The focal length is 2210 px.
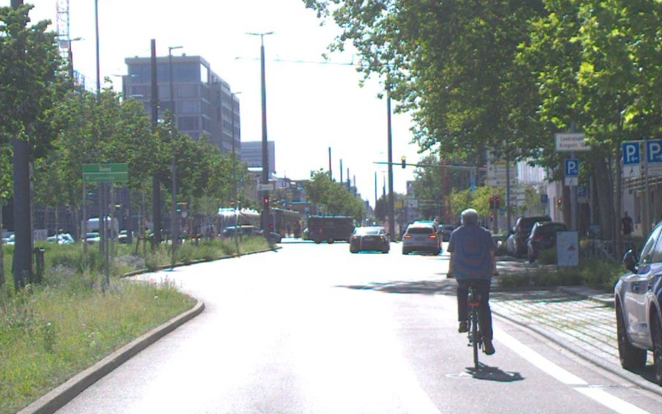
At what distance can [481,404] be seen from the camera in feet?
68.0

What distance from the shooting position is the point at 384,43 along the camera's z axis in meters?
72.8

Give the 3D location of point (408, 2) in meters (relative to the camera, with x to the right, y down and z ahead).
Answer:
(2.42, -6.39, 69.91)

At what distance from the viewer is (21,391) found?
65.8 ft

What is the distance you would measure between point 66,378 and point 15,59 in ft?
50.7

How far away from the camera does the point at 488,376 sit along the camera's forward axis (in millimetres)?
25060

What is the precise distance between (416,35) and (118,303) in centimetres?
3510

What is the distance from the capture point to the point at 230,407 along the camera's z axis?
20.4m

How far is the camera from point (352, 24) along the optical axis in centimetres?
7497

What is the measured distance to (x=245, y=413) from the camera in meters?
19.5

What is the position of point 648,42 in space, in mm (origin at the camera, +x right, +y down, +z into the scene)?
(5526, -2843, 38806)

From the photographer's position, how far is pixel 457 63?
6897 centimetres

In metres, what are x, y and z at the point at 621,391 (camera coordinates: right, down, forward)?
(2.99, 1.88, 22.75)

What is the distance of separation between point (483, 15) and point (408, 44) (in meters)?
3.68

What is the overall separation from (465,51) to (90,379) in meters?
47.5

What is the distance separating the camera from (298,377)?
24.5 m
